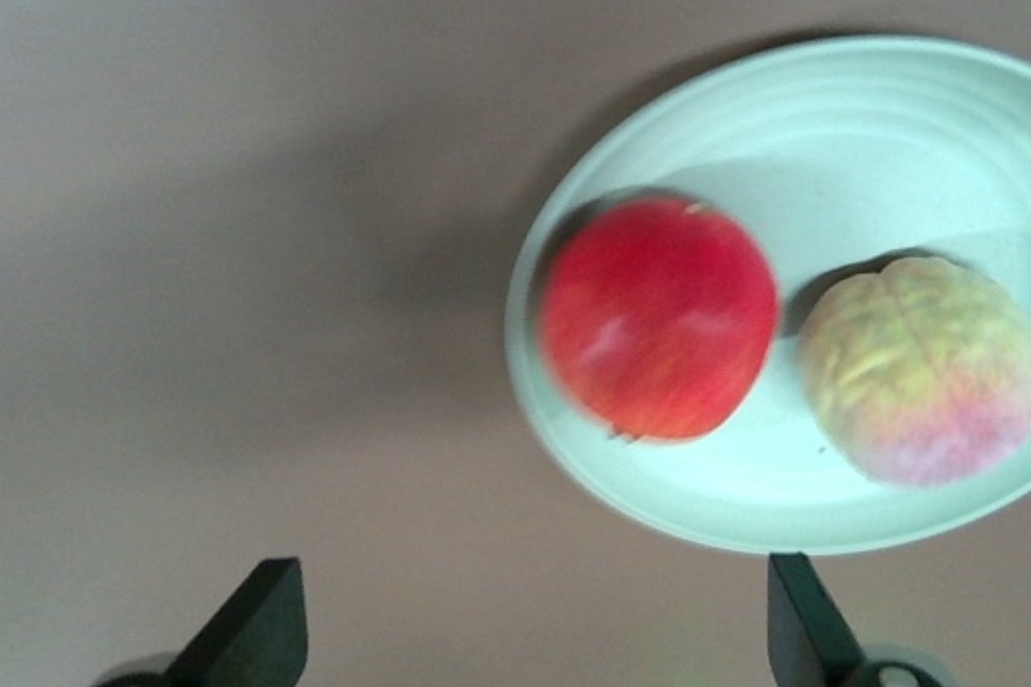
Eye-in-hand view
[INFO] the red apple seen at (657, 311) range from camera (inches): 8.7
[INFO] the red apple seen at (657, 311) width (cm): 7.1
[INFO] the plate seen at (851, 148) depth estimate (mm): 258
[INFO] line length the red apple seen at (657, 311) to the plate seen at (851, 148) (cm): 9.3
